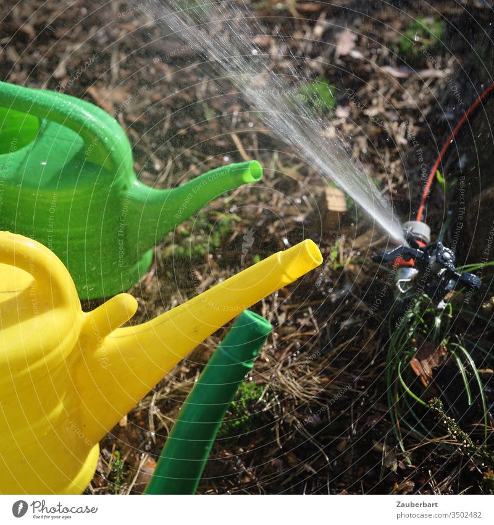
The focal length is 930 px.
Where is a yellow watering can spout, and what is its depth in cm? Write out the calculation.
Pixel: (171, 335)
Endpoints: (83, 396), (312, 242)
Size in pixels = √((312 - 83)² + (396 - 242)²) = 276 px
Physical size ≈ 31.7 cm
Depth = focal length · physical size / size in pixels = 930 · 31.7 / 276 = 106.8 cm
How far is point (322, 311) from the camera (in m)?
1.339
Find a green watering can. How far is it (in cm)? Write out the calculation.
Pixel: (207, 407)
Endpoints: (163, 493), (257, 315)
Size in pixels = √((257 - 163)² + (493 - 315)²) = 201 px
Physical size ≈ 22.9 cm
Depth = focal length · physical size / size in pixels = 930 · 22.9 / 201 = 106.0 cm
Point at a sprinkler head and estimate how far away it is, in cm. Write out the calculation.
Pixel: (427, 268)
Endpoints: (373, 254), (477, 289)
Size in pixels = √((477 - 373)² + (289 - 254)²) = 110 px
Physical size ≈ 14.7 cm
Depth = focal length · physical size / size in pixels = 930 · 14.7 / 110 = 124.3 cm
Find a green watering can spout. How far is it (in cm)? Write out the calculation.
Pixel: (183, 200)
Endpoints: (129, 224), (259, 164)
Size in pixels = √((259 - 129)² + (224 - 164)²) = 143 px
Physical size ≈ 18.9 cm
Depth = focal length · physical size / size in pixels = 930 · 18.9 / 143 = 122.9 cm
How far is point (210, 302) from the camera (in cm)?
104.0
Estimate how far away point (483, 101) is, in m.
1.424
